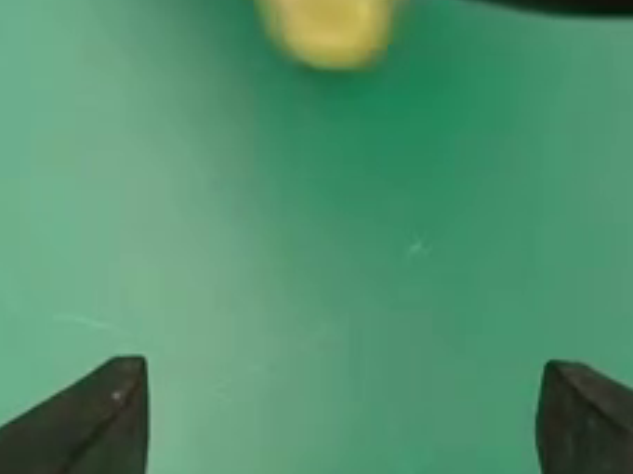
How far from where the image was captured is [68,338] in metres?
0.233

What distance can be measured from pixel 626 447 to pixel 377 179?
0.161 m

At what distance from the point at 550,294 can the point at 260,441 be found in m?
0.082

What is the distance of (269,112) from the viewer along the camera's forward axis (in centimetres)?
24.9

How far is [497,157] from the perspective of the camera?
0.242 meters

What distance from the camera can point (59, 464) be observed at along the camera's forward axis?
0.076 metres

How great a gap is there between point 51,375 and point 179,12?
0.109 meters

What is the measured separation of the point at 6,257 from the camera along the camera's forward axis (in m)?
0.240

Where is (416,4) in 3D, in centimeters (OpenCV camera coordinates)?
(2.8, -6.5, 25.6)

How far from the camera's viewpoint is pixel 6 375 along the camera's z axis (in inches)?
9.07

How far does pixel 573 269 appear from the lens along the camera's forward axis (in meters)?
0.232

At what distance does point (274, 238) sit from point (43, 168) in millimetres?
68

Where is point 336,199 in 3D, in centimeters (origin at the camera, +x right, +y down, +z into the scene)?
(0.5, -1.0, 24.1)

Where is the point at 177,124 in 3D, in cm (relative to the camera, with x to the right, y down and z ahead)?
(-3.9, -3.1, 24.9)

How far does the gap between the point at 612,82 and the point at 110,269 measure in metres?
0.143

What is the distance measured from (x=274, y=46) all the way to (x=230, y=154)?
0.034 metres

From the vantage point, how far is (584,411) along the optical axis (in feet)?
0.311

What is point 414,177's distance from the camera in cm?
24.2
